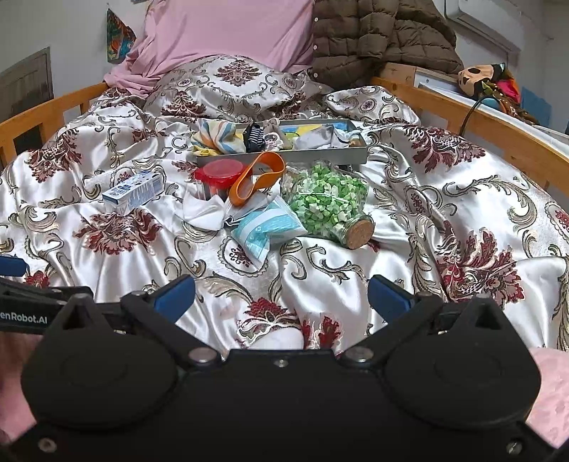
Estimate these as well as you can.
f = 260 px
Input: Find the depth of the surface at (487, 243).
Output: 10.9 in
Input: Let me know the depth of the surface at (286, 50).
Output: 44.4 in
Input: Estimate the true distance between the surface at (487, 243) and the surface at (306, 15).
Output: 52.8 in
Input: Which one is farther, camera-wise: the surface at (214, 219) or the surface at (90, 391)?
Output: The surface at (214, 219)
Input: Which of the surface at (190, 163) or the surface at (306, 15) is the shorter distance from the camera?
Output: The surface at (190, 163)
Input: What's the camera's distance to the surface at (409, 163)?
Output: 18.5 in
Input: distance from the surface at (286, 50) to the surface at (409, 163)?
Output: 40.2 in
